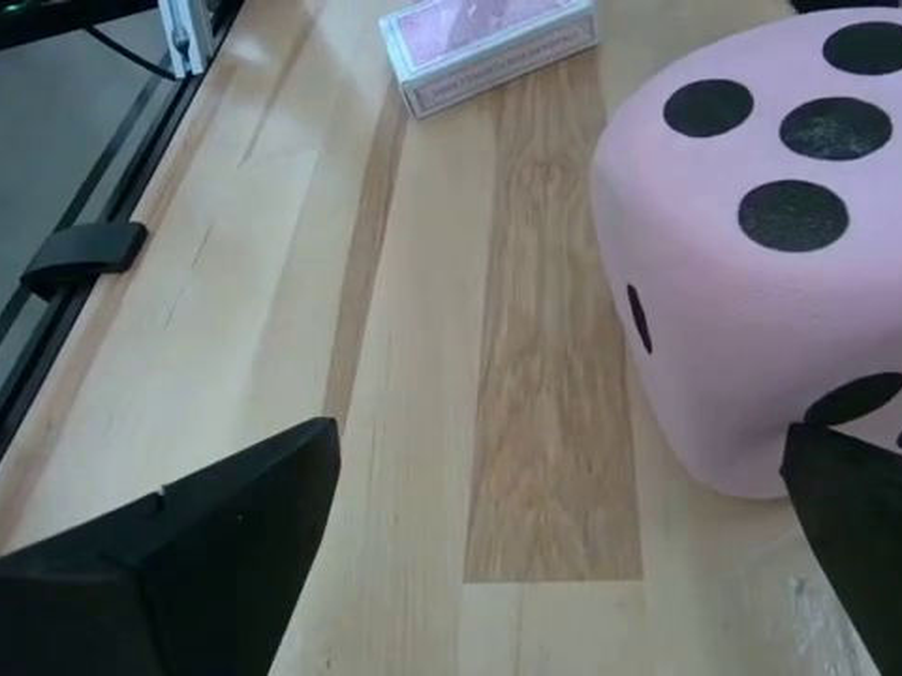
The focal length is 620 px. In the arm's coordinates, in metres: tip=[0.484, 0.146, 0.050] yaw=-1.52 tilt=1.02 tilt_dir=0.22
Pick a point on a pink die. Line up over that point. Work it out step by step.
Pink die: at (852, 171)
Going straight down, the gripper lands at: (611, 546)
Error right in the image ≈ 0.054 m
Error up in the image ≈ 0.031 m
Image right, in the arm's axes = (cos(yaw), sin(yaw)) = (cos(-1.52), sin(-1.52)) = (0.051, -0.999)
Image up, in the arm's axes = (-sin(yaw), cos(yaw)) = (0.999, 0.051)
Move = error right * image right + error up * image up = 0.054 * (0.051, -0.999) + 0.031 * (0.999, 0.051) = (0.034, -0.052) m
New position = tip + move = (0.484, 0.146) + (0.034, -0.052) = (0.518, 0.094) m
Distance to move = sqrt(0.034^2 + (-0.052)^2) = 0.062 m
Lined up before the move (within 0.02 m)? 0.062 >= 0.02, so no
